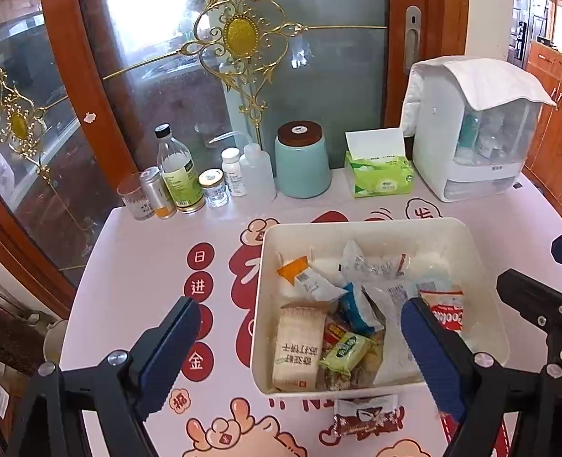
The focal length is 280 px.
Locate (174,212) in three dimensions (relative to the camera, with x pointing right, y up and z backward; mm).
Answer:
(-238, 34, -594)

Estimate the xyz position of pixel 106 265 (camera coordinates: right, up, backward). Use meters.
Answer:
(-0.375, -0.079, -0.517)

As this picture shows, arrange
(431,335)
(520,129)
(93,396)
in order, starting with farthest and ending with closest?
(520,129) > (431,335) > (93,396)

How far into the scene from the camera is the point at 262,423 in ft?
0.986

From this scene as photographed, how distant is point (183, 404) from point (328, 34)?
2.212ft

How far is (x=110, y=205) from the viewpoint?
72.1 cm

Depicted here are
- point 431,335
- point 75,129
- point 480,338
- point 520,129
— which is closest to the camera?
point 431,335

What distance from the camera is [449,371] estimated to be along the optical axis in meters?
0.065

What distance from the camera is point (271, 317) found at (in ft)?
1.219

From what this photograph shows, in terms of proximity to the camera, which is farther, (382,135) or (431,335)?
(382,135)

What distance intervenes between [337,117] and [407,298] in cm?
43.1

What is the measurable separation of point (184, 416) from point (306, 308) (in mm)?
236

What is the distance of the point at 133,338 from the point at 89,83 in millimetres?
498

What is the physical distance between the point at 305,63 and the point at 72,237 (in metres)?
0.914

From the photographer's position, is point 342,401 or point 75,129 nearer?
point 342,401

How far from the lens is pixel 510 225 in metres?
0.451

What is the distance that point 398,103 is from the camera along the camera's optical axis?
0.542m

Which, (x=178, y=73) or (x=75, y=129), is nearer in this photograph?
(x=178, y=73)

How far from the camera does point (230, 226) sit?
0.549m

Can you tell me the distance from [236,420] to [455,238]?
422mm

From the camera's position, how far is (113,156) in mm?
546

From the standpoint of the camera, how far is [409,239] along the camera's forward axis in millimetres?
414

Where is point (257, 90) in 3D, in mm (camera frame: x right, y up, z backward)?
(-51, 276, -516)
